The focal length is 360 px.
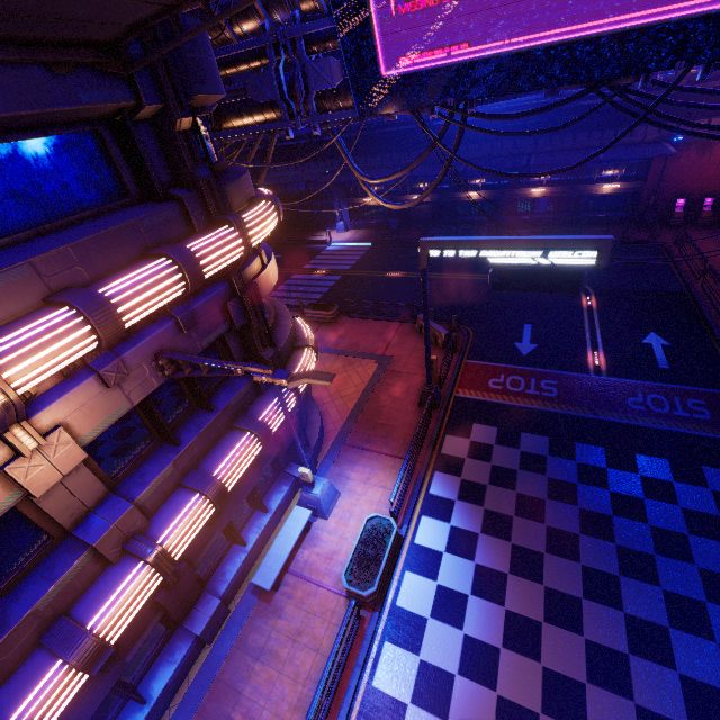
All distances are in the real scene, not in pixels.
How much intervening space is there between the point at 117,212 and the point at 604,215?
3402cm

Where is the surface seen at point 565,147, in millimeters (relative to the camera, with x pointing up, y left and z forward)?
(16080, -15568, 27297)

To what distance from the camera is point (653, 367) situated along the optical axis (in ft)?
52.1

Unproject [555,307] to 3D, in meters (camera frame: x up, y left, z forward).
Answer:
(3.02, -11.28, 20.81)

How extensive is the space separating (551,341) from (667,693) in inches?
539

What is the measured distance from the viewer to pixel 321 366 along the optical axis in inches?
758

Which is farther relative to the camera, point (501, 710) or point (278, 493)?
point (278, 493)

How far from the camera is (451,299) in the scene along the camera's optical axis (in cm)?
2333

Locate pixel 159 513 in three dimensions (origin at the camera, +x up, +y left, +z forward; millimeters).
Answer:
(-3316, 4336, 7773)

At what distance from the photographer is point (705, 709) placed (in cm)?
764

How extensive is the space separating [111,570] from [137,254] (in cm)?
604

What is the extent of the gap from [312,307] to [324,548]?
1531cm

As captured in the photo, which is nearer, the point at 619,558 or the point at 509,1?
the point at 509,1

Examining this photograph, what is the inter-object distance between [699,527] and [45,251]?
16.8 meters

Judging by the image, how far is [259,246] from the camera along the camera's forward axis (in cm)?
1050

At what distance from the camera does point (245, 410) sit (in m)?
10.0

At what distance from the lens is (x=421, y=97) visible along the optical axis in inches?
397

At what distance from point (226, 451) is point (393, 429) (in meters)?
7.66

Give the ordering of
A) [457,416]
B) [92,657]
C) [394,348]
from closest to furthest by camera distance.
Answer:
1. [92,657]
2. [457,416]
3. [394,348]

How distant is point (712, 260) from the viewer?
22078 mm

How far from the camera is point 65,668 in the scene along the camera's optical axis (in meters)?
5.74

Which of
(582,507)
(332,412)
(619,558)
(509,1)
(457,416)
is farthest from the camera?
(332,412)

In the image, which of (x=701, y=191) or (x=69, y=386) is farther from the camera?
(x=701, y=191)
